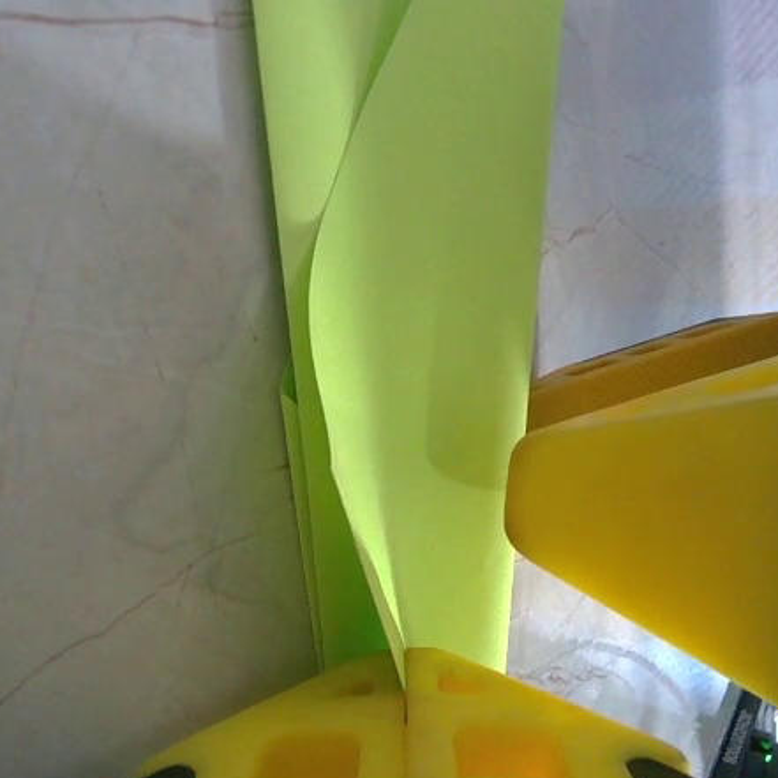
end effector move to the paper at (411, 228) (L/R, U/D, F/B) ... Right: 0.1 cm; up: 5.5 cm; forward: 2.8 cm.
